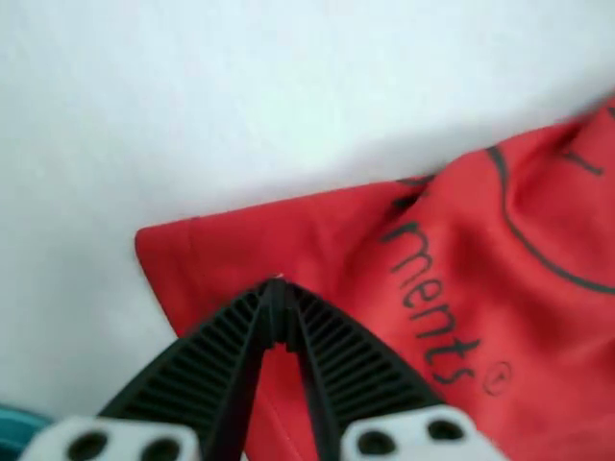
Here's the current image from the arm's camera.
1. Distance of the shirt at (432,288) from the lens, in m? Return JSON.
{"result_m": 0.138}
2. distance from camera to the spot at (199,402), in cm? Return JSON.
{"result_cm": 8.5}
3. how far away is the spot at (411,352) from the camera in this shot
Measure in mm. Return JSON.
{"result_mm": 145}
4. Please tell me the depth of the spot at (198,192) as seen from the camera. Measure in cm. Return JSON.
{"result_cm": 13.0}
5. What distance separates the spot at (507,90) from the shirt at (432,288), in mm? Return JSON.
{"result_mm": 62}
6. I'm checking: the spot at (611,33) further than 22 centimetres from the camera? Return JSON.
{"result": false}
